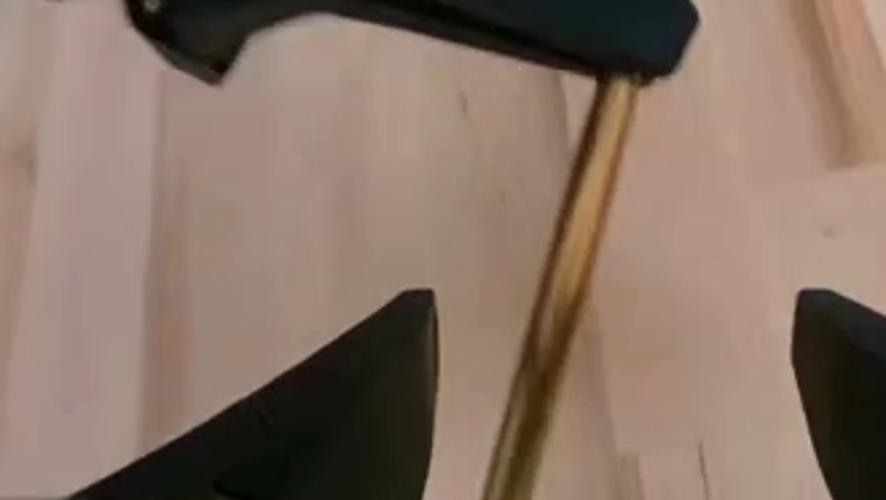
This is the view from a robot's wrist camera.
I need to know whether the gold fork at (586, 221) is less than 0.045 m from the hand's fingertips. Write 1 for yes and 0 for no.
1
